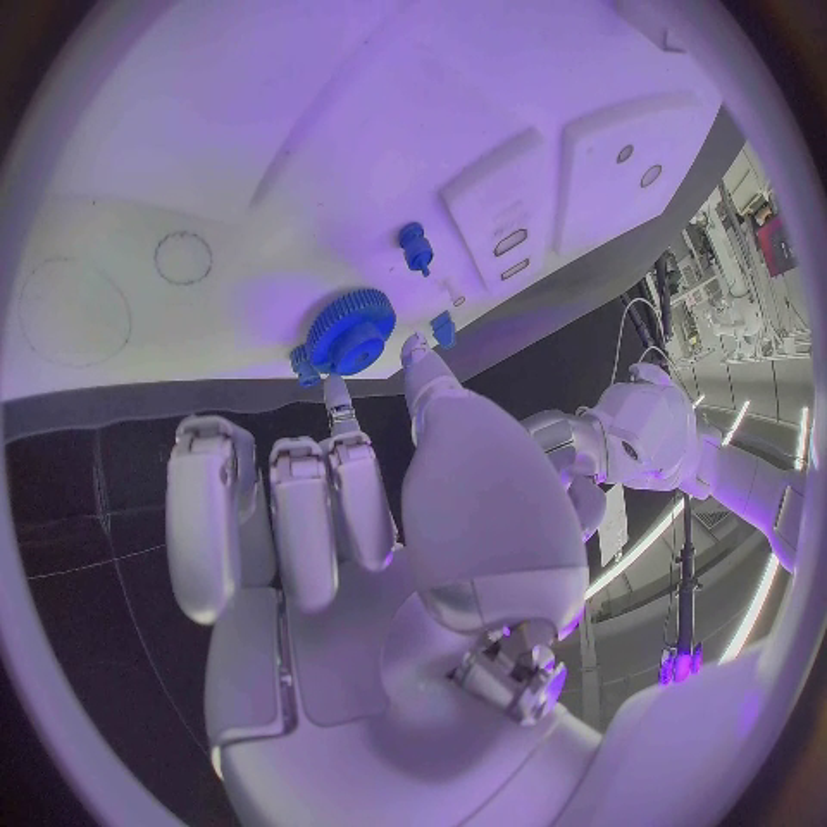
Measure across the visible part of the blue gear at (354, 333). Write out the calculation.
Real size ≈ 4.3 cm
Endpoints: (318, 315), (382, 348)
Apparent size = √((382 − 318)² + (348 − 315)²) = 72 px
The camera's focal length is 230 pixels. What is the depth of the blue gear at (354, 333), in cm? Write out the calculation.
Depth = focal length × real size ÷ apparent size = 230 × 4.3 ÷ 72 = 13.7 cm
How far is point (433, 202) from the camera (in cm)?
9.0
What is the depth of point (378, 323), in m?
0.142
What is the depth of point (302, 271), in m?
0.097
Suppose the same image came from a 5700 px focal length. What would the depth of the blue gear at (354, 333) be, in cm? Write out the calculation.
Depth = focal length × real size ÷ apparent size = 5700 × 4.3 ÷ 72 = 340.4 cm
